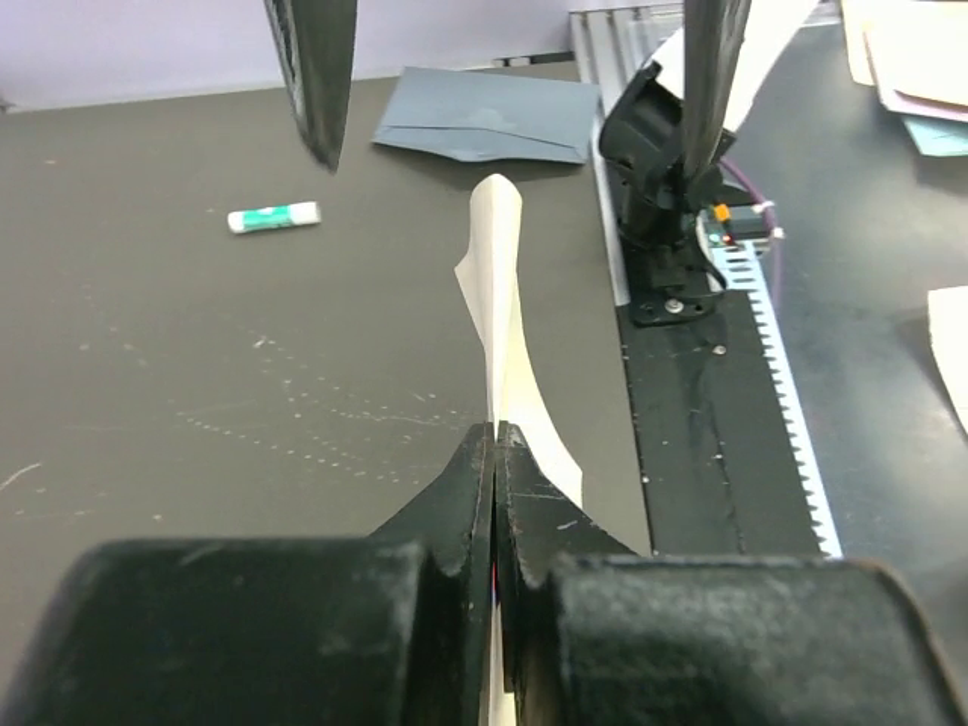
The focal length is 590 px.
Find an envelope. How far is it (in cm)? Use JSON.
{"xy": [459, 114], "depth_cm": 62.0}
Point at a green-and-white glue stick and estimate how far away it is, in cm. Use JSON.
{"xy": [294, 215], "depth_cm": 55.8}
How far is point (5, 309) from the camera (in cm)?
55.3
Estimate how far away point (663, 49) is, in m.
0.405
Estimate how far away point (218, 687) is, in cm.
3.0
